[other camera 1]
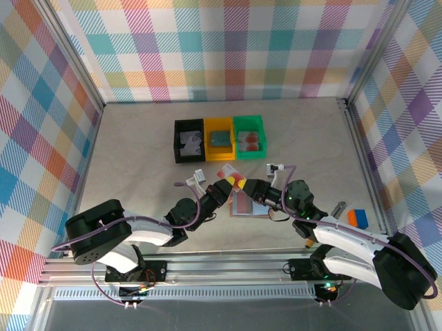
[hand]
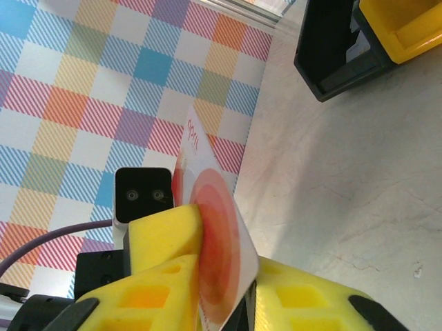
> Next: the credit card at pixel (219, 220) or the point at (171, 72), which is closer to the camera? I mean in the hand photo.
the credit card at pixel (219, 220)
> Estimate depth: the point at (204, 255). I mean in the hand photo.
approximately 10.2 centimetres
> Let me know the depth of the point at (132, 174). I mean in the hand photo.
approximately 19.5 centimetres
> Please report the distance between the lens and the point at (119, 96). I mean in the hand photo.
approximately 71.0 centimetres
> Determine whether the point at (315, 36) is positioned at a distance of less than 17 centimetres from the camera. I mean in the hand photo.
no
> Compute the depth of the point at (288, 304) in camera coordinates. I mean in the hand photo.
approximately 7.1 centimetres
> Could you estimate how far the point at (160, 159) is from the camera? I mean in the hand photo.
approximately 73.2 centimetres
